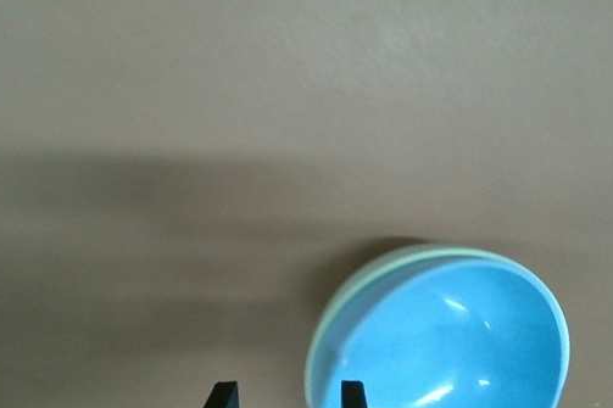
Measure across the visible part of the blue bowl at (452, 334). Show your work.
Actual size ≈ 13.1 cm
Edge pixels: (304, 375), (568, 346)
Size in pixels = √((568 - 304)² + (375 - 346)²) = 266 px
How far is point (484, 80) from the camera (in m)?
0.248
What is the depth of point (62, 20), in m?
0.221
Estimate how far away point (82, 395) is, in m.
0.278
